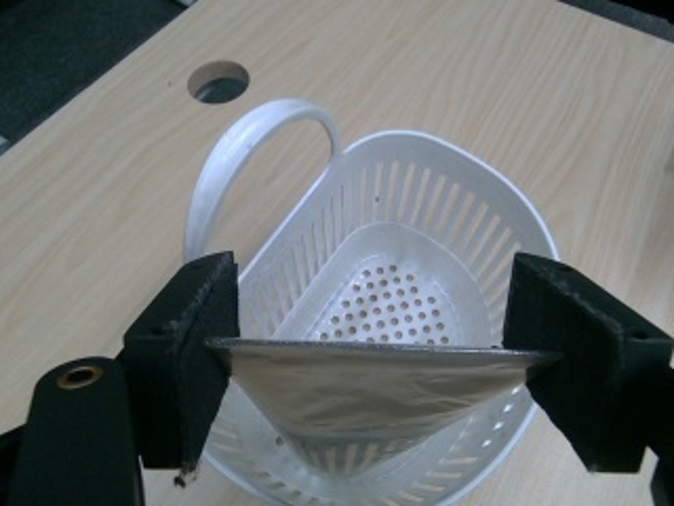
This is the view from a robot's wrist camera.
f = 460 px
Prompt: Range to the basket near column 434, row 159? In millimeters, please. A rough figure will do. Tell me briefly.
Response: Estimated at 213 millimeters.

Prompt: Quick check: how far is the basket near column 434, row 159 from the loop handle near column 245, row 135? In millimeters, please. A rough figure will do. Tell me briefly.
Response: Straight line: 107 millimeters.

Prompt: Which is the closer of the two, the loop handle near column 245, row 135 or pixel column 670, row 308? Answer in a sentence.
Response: The closer one is the loop handle near column 245, row 135.

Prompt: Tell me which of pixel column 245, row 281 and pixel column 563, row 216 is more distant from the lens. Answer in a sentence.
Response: Pixel column 563, row 216 is the more distant one.

